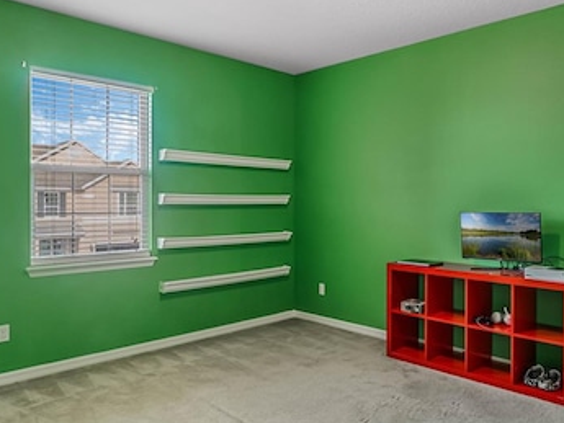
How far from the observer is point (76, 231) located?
172 inches

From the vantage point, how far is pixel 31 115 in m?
4.14

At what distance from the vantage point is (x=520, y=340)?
11.3ft

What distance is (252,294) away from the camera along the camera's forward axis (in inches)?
209

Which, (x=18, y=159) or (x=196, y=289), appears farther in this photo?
(x=196, y=289)

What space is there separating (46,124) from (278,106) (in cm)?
209

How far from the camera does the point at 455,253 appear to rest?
425 cm

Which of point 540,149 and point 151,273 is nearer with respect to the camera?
point 540,149

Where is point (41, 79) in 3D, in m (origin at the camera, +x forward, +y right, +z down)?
(4.19, -1.62, -0.91)

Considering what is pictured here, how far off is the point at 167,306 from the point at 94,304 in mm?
582

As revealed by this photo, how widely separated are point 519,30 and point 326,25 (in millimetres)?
1385

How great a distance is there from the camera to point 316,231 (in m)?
5.44

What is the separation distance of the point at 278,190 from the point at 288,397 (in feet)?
7.94

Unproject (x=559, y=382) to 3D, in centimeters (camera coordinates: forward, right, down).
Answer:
(329, 173, 107)

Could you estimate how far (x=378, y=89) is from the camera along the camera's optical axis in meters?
4.81

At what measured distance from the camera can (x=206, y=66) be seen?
4.98m

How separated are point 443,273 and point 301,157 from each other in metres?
2.21

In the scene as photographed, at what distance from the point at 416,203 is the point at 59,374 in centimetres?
289

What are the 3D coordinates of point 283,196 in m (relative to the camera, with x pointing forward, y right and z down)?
(5.53, 0.04, -0.14)

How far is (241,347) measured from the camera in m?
4.65
